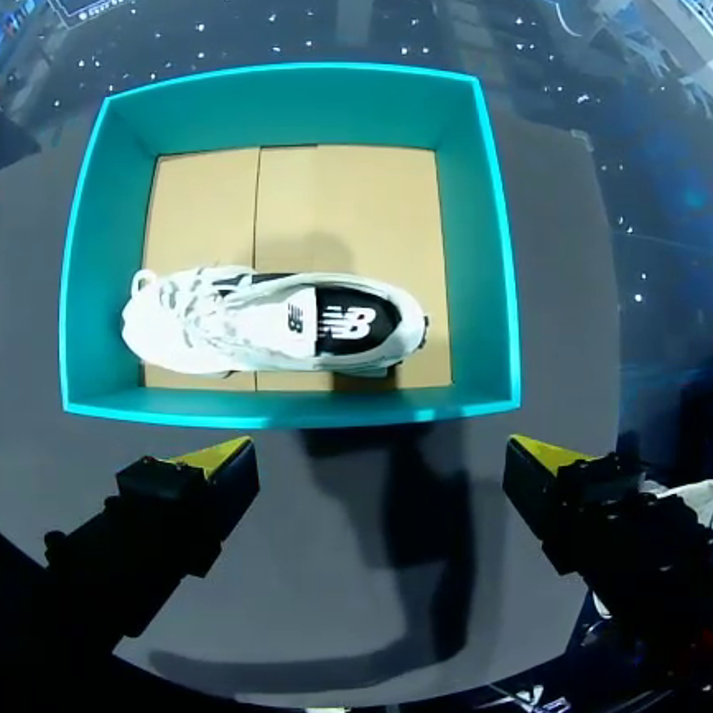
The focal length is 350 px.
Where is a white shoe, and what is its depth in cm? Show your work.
Location: (274, 321)
Opposite edges: (275, 274), (275, 371)
Span in the image = 371 − 274 = 97 px
Physical span ≈ 7.6 cm
Distance = focal length × physical span ÷ span in the image = 350 × 7.6 ÷ 97 = 27.4 cm
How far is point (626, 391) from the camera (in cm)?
112.7
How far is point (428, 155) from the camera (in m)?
0.396
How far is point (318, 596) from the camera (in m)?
0.335
